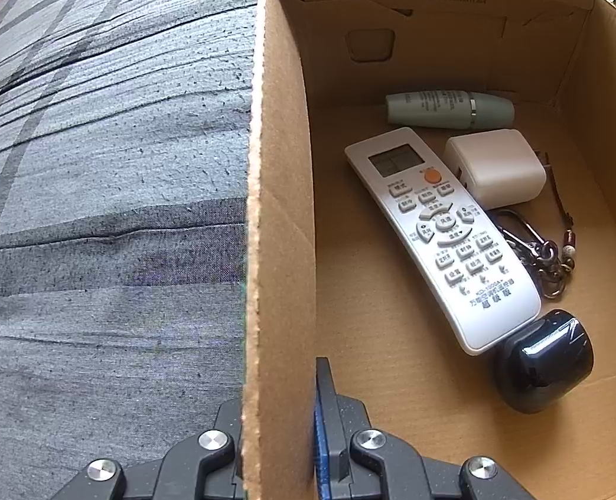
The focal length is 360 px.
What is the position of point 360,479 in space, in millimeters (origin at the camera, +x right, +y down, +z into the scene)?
(12, 51, 69)

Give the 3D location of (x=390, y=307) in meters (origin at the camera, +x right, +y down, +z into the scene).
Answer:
(0.041, 0.028, 0.175)

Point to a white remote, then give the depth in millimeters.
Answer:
[441,234], 167 millimeters

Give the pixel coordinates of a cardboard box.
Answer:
(276, 198)

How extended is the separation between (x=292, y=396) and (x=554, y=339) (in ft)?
0.393

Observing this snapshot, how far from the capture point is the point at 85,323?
0.182 m

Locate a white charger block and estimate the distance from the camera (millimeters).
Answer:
(494, 166), 175 millimeters

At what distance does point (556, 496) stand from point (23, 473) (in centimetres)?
30.2

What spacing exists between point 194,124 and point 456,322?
0.704 feet

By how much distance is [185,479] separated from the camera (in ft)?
0.202

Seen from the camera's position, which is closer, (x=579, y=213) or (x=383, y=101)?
(x=579, y=213)

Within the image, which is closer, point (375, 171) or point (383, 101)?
point (375, 171)

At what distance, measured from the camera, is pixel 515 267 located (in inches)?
5.99

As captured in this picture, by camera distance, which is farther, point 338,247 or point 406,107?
point 406,107

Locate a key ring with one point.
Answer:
(541, 254)

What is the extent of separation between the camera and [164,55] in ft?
0.971

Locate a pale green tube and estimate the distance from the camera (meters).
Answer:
(447, 109), 0.205 meters

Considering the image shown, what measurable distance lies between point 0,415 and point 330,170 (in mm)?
267

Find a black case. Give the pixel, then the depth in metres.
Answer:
(544, 366), 0.122 metres

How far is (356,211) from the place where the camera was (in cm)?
19.9

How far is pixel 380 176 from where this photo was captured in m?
0.192

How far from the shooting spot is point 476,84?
0.221 meters

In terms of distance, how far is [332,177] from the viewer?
21.0 cm
